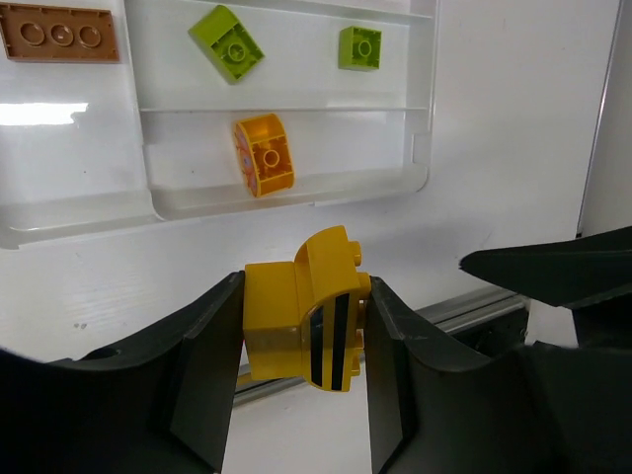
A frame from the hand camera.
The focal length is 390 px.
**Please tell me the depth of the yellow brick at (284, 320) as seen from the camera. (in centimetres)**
The depth is 13.1 cm.

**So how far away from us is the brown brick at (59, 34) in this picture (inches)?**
The brown brick at (59, 34) sits about 9.9 in away.

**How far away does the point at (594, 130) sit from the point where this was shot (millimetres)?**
589 mm, roughly.

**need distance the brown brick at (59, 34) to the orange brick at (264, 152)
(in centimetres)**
Somewhere around 15.3 cm.

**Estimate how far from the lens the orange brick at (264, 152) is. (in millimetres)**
I'd estimate 304 mm.

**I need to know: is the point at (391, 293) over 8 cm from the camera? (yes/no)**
yes

